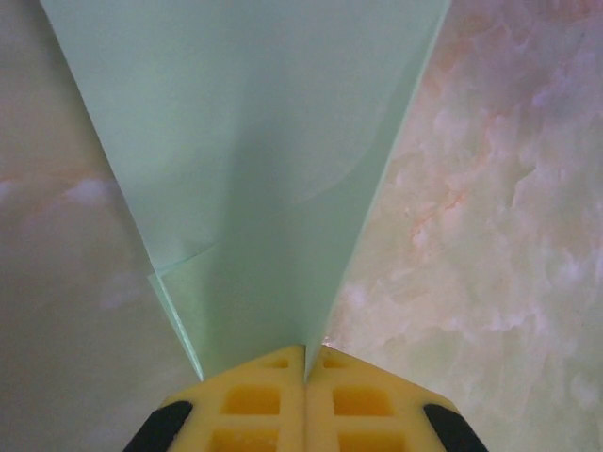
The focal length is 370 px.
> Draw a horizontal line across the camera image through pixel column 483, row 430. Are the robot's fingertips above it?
yes
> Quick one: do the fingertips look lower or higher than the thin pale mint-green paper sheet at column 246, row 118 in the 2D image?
lower
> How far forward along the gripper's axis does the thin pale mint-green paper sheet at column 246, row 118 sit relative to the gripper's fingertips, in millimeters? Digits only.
25
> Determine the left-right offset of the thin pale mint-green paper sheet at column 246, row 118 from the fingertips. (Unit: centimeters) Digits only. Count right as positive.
-1.5
